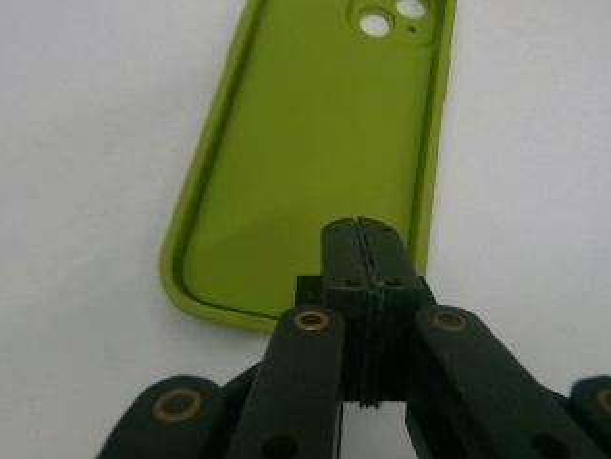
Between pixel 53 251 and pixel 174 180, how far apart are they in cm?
4.3

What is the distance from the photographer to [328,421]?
50 mm

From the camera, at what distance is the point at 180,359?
120 millimetres

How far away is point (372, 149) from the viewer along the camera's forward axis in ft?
0.477

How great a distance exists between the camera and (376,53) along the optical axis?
0.522 ft

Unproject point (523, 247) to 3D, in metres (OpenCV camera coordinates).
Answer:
(0.072, 0.006, 0.137)

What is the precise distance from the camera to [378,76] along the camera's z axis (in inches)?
6.13

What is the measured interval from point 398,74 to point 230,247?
0.090m

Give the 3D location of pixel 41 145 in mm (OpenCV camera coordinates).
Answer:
(-88, -28, 140)

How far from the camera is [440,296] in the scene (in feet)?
0.424

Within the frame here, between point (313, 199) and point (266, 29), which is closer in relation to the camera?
point (313, 199)

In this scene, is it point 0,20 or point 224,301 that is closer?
point 224,301

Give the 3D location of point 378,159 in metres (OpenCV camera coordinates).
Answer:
(0.025, -0.024, 0.144)

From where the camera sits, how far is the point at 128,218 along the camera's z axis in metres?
0.133

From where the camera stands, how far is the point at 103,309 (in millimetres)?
124

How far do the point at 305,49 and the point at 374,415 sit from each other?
5.07 inches

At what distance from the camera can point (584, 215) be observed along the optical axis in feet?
0.466

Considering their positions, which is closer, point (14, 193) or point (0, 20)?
point (14, 193)

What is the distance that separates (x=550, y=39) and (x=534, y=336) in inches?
4.72

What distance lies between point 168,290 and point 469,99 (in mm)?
125

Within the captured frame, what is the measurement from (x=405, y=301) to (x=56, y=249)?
0.109 metres
